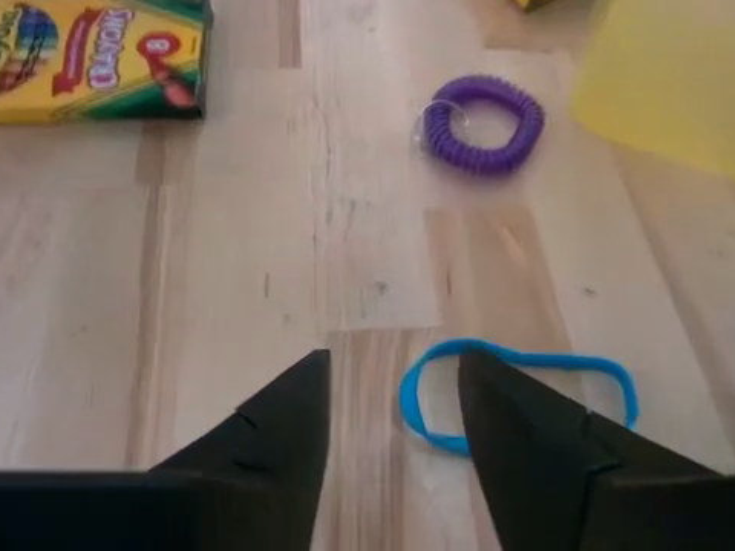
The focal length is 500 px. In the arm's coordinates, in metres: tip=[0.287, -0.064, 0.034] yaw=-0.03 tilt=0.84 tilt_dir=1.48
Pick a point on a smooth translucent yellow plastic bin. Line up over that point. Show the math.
Smooth translucent yellow plastic bin: at (708, 83)
Going straight down, the gripper lands at: (375, 418)
Offset right in the picture: about 0.119 m
Offset up in the picture: about 0.111 m
Picture right, in the arm's axes = (cos(yaw), sin(yaw)) = (cos(-0.03), sin(-0.03)) = (1.000, -0.030)
Picture up, in the arm's axes = (-sin(yaw), cos(yaw)) = (0.030, 1.000)
Move = offset right * picture right + offset up * picture up = 0.119 * (1.000, -0.030) + 0.111 * (0.030, 1.000) = (0.122, 0.107) m
New position = tip + move = (0.287, -0.064) + (0.122, 0.107) = (0.409, 0.043) m
Length of the move = sqrt(0.122^2 + 0.107^2) = 0.162 m
Lined up already (within 0.02 m)? 0.162 >= 0.02, so no
